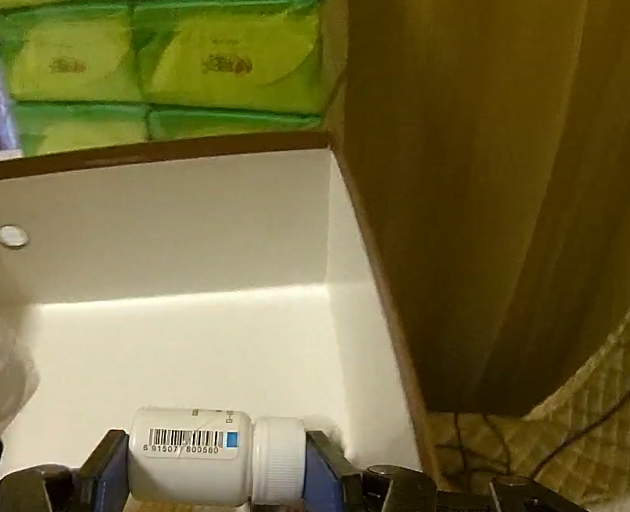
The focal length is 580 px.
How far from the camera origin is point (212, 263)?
0.36 metres

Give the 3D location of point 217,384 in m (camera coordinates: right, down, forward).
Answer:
(-0.054, 0.072, 0.323)

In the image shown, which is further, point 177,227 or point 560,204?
point 560,204

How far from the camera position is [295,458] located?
0.12 metres

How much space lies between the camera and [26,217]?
314 mm

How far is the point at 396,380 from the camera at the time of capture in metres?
0.20

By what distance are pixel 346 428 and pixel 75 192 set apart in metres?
0.20

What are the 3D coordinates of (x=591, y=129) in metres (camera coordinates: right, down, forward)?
(0.284, -0.131, 0.541)

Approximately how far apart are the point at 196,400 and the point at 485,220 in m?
0.41

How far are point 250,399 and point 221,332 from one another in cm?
5.3

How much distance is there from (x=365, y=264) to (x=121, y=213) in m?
0.15

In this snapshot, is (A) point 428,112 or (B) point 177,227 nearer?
(B) point 177,227

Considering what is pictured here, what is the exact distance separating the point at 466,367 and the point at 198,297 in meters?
0.51

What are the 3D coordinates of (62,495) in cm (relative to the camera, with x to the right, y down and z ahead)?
(-4.2, 4.0, 8.6)

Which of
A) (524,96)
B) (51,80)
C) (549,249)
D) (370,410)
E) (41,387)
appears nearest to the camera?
(370,410)

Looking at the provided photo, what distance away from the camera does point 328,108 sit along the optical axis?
0.40 meters

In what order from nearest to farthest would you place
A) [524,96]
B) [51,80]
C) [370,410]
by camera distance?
[370,410], [51,80], [524,96]

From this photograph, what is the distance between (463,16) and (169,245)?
0.32 meters

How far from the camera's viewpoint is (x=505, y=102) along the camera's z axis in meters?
0.52

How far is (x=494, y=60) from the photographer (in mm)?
495

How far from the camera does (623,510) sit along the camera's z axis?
0.46 m

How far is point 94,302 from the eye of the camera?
1.192 feet
